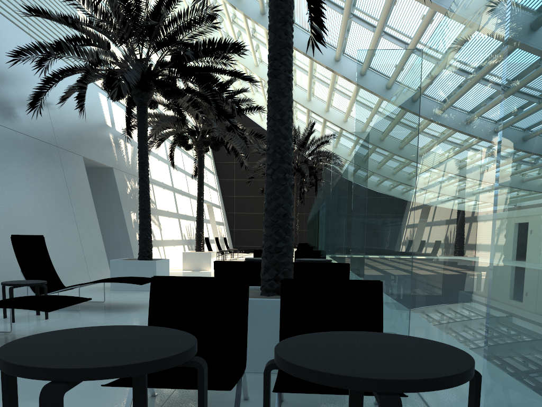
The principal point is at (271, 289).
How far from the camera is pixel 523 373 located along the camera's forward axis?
1.02 m

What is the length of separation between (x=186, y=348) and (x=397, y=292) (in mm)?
2591

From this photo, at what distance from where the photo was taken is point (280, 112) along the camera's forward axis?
4215mm

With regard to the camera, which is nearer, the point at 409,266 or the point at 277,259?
the point at 409,266

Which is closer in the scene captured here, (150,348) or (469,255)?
(150,348)

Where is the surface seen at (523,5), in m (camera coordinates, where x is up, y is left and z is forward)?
(0.58, -0.51, 0.94)

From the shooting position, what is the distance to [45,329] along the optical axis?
18.6ft

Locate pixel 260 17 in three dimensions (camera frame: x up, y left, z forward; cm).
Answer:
(893, 34, 1519)

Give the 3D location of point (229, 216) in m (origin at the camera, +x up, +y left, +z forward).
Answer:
(5.47, 3.12, 34.65)

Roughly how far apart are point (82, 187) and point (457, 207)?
10924 mm

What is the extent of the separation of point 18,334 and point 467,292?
498 centimetres

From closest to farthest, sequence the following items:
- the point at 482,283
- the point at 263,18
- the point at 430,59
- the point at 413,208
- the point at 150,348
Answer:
the point at 150,348
the point at 482,283
the point at 430,59
the point at 413,208
the point at 263,18

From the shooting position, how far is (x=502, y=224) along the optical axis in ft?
3.23

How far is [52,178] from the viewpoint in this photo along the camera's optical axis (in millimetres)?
10296

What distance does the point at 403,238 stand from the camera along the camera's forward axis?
3780mm

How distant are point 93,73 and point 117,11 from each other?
125cm

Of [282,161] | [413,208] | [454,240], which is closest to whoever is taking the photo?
[454,240]

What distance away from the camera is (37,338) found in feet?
5.71

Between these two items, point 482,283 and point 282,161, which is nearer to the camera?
point 482,283

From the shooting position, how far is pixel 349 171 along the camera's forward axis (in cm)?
650

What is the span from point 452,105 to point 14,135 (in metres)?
9.03

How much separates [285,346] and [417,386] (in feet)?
1.70

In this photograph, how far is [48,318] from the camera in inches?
254
